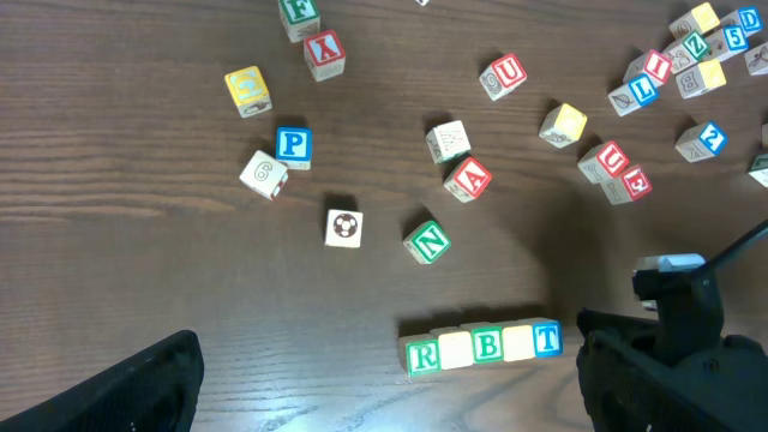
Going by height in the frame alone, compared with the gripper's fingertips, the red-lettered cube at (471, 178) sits higher.
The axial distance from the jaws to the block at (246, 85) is 28.4 centimeters.
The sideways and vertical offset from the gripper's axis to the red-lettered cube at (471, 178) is 7.9 centimeters to the right and 5.7 centimeters down.
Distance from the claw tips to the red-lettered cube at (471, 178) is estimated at 29.2 centimeters.
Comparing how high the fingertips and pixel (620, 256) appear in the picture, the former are lower.
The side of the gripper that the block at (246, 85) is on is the left.
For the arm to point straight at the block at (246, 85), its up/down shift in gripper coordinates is 2.5 centimeters up.
